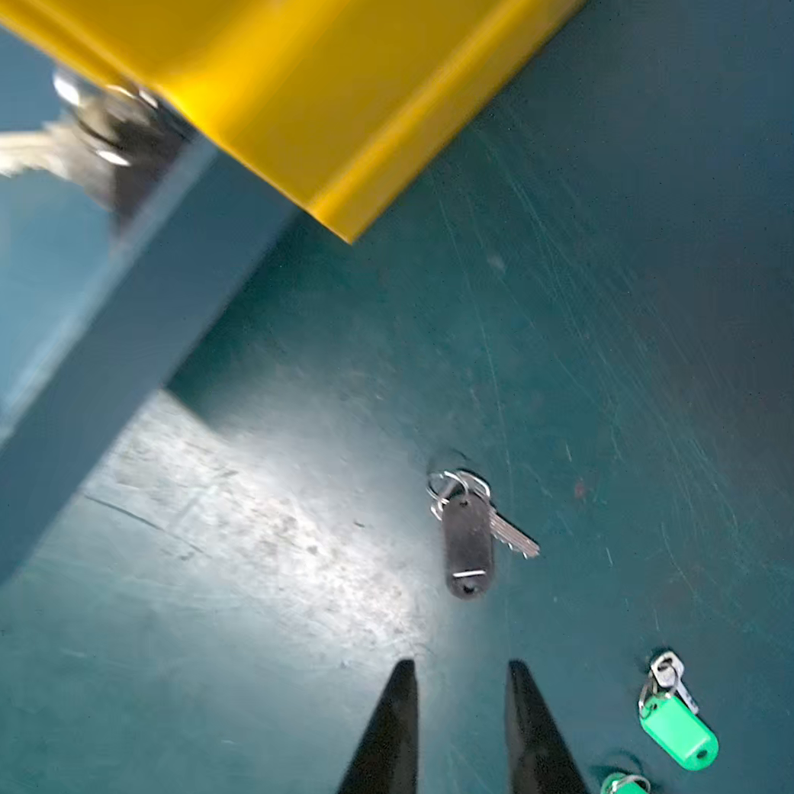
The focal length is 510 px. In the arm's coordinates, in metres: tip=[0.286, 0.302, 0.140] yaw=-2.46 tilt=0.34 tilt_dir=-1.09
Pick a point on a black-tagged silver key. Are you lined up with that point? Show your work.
Black-tagged silver key: pixel (467, 509)
Going straight down, the gripper lands at: (428, 494)
Gap right in the image ≈ 0.019 m
Gap up in the image ≈ -0.007 m
Image right, in the arm's axes = (cos(yaw), sin(yaw)) = (cos(-2.46), sin(-2.46)) = (-0.777, -0.630)
Image up, in the arm's axes = (-sin(yaw), cos(yaw)) = (0.630, -0.777)
Move = gap right × image right + gap up × image up = 0.019 × (-0.777, -0.630) + (-0.007) × (0.630, -0.777) = (-0.019, -0.007) m
Target = tip + move = (0.286, 0.302) + (-0.019, -0.007) = (0.267, 0.295) m
Distance to move = √((-0.019)² + (-0.007)²) = 0.02025 m
Lined up (within 0.02 m)? 0.02025 ≥ 0.02, so no
